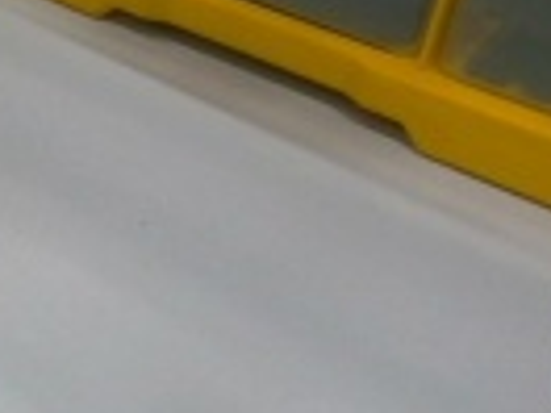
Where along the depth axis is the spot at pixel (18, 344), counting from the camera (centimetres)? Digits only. 22
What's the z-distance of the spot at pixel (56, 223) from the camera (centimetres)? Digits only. 26
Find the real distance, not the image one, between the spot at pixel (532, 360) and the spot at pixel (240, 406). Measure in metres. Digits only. 0.08
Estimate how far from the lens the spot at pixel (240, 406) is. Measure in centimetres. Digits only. 22
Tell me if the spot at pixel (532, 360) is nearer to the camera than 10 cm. no
